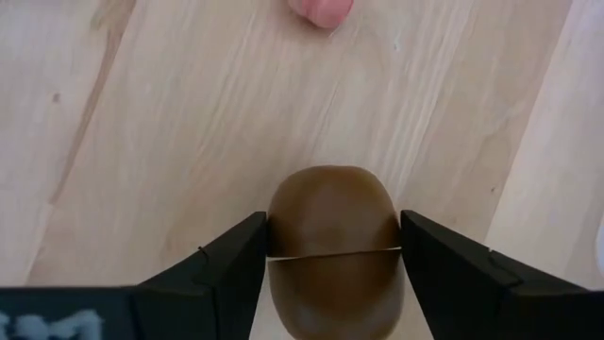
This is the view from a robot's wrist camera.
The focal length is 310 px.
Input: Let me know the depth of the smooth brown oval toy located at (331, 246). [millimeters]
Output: Around 86 millimeters
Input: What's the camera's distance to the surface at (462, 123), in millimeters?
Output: Around 109 millimeters
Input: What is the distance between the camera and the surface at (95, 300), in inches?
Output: Around 1.4 inches
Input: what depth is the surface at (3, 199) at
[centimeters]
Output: Around 10.1 centimeters
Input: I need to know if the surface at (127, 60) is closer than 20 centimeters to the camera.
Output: Yes
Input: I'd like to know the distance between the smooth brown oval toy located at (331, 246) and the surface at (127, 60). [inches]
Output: Around 3.4 inches
